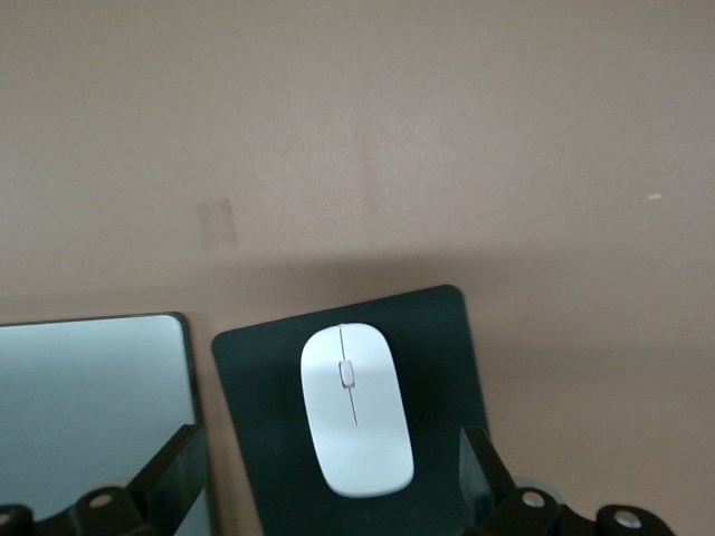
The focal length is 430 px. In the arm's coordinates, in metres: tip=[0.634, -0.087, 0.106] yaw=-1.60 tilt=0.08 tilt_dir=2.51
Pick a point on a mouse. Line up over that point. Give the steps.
Mouse: pixel (349, 374)
Going straight down, the gripper lands at: (352, 346)
Gap right in the picture ≈ -0.003 m
Gap up in the picture ≈ -0.016 m
Picture right, in the arm's axes = (cos(yaw), sin(yaw)) = (cos(-1.60), sin(-1.60)) = (-0.029, -1.000)
Picture up, in the arm's axes = (-sin(yaw), cos(yaw)) = (1.000, -0.029)
Move = gap right × picture right + gap up × picture up = -0.003 × (-0.029, -1.000) + (-0.016) × (1.000, -0.029) = (-0.016, 0.003) m
Goal = tip + move = (0.634, -0.087) + (-0.016, 0.003) = (0.618, -0.084) m
Length of the move = √((-0.016)² + 0.003²) = 0.016 m
Lined up to begin with (within 0.02 m)? 0.016 < 0.02, so yes
